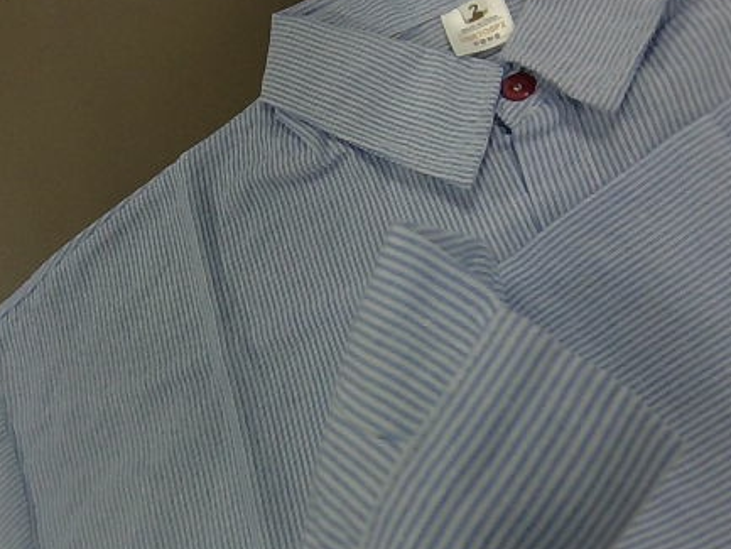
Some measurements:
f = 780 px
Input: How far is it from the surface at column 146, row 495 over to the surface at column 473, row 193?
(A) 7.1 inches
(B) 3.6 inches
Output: A
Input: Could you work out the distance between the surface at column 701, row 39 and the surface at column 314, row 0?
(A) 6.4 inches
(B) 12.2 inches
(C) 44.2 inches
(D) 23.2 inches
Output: A
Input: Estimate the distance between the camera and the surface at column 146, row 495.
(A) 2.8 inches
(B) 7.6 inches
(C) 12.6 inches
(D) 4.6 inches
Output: C
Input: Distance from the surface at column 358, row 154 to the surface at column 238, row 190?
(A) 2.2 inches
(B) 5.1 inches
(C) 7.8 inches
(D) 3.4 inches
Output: A
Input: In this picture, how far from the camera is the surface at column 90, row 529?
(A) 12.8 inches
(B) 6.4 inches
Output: A
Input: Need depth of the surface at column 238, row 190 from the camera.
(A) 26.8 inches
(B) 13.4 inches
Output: B
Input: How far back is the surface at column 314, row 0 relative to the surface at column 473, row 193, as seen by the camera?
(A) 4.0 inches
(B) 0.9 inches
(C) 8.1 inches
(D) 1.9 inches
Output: D
